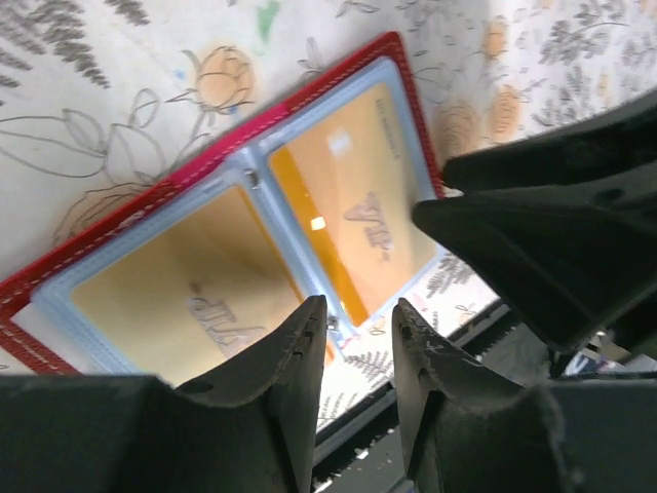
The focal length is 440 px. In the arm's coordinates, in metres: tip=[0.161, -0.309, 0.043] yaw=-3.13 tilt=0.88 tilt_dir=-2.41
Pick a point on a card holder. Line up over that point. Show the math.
Card holder: pixel (290, 228)
Where the gripper would land: (309, 282)
Offset right in the picture ≈ -0.008 m
Offset up in the picture ≈ 0.023 m
Picture right, in the arm's axes = (cos(yaw), sin(yaw)) = (cos(-3.13), sin(-3.13)) = (-1.000, -0.012)
Picture up, in the arm's axes = (-sin(yaw), cos(yaw)) = (0.012, -1.000)
Move = offset right × picture right + offset up × picture up = -0.008 × (-1.000, -0.012) + 0.023 × (0.012, -1.000) = (0.008, -0.023) m
Target = tip + move = (0.161, -0.309) + (0.008, -0.023) = (0.169, -0.332) m
Length of the move = √(0.008² + (-0.023)²) = 0.024 m
Lined up before the move (within 0.02 m)? 0.024 ≥ 0.02, so no
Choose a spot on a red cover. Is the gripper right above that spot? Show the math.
Red cover: pixel (3, 300)
Where the gripper would land: (309, 282)
Offset right in the picture ≈ -0.089 m
Offset up in the picture ≈ 0.019 m, ignoring height (the point only appears below the landing spot because of the viewpoint)
Picture right, in the arm's axes = (cos(yaw), sin(yaw)) = (cos(-3.13), sin(-3.13)) = (-1.000, -0.012)
Picture up, in the arm's axes = (-sin(yaw), cos(yaw)) = (0.012, -1.000)
Move = offset right × picture right + offset up × picture up = -0.089 × (-1.000, -0.012) + 0.019 × (0.012, -1.000) = (0.089, -0.018) m
Target = tip + move = (0.161, -0.309) + (0.089, -0.018) = (0.250, -0.327) m
Length of the move = √(0.089² + (-0.018)²) = 0.091 m
Lined up (within 0.02 m)? 0.091 ≥ 0.02, so no
